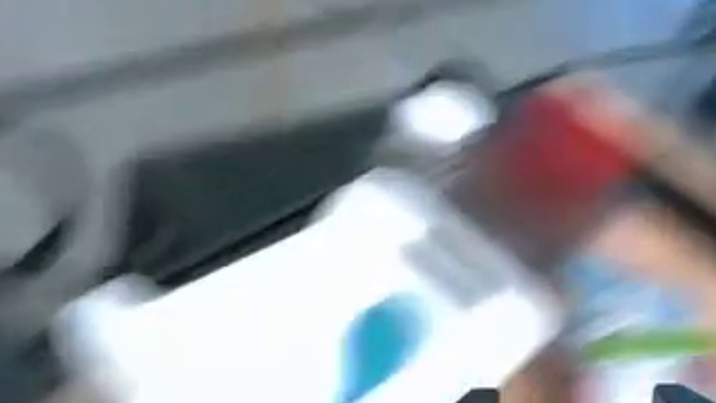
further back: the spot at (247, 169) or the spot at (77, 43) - The spot at (77, 43)
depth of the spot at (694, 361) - 41.4 cm
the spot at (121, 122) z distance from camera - 197.6 cm
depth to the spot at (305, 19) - 272.2 cm
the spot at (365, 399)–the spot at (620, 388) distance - 14.1 cm
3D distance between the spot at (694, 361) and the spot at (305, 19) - 245.1 cm
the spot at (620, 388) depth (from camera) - 37.5 cm
